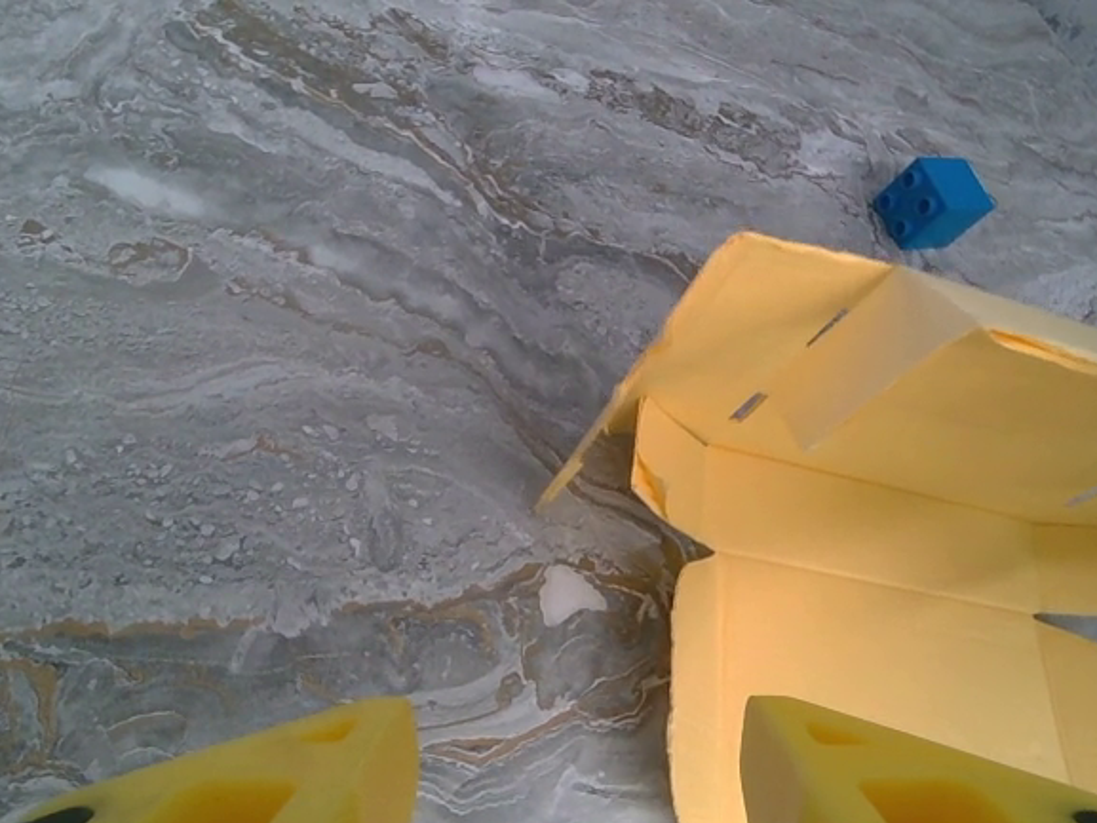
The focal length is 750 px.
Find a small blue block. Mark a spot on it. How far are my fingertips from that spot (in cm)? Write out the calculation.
Where the fingertips would meet: at (578, 737), depth: about 9.3 cm
Small blue block: at (936, 198), depth: about 35.4 cm
Ahead = object depth - fingertip depth = 35.4 - 9.3 = 26.1 cm
Right of the fingertips: about 17.5 cm
Down from the fingertips: about -15.9 cm
Distance = sqrt(ahead^2 + right^2 + down^2) = sqrt(26.1^2 + 17.5^2 + (-15.9)^2) = 35.2 cm
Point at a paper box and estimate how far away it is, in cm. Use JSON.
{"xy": [915, 460], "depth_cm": 25.2}
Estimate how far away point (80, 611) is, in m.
0.18
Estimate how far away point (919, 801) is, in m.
0.07
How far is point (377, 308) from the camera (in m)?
0.24
